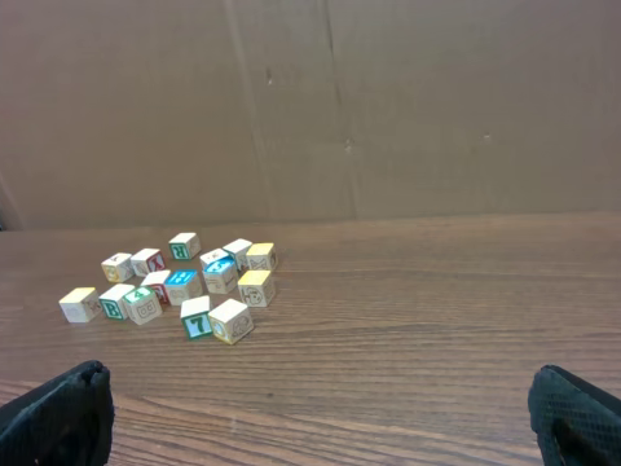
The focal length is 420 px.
Say whether the white cube located at (x=232, y=321) is less than 700 mm from the pincer tips. Reply YES or NO.
Answer:
YES.
